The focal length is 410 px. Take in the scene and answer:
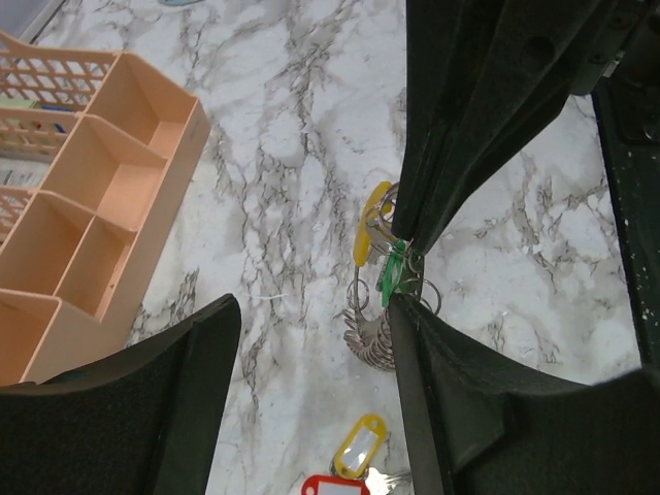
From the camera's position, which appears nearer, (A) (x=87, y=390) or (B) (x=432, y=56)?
(A) (x=87, y=390)

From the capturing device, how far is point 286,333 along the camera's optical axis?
13.27 inches

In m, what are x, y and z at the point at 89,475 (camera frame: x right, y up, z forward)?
(-0.037, -0.034, 0.061)

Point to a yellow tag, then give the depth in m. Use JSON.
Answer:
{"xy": [359, 454], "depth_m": 0.288}

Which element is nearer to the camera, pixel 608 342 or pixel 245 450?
pixel 245 450

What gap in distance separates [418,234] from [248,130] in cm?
34.3

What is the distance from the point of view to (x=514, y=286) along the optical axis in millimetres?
348

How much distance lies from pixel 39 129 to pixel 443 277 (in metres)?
0.401

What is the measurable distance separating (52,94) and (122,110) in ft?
0.399

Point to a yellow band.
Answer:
[362,245]

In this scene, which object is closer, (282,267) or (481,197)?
(282,267)

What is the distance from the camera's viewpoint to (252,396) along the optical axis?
0.315 m

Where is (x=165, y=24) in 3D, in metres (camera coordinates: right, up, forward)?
(-0.227, 0.309, 0.540)

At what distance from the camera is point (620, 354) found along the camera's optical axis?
0.318 metres

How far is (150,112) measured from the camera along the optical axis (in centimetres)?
43.3

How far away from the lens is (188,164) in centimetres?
40.5

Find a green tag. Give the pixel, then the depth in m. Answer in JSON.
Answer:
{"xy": [392, 273], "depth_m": 0.164}

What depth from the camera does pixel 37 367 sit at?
0.819 ft

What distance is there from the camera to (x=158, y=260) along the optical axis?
37.3 cm

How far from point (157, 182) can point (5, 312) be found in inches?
6.39
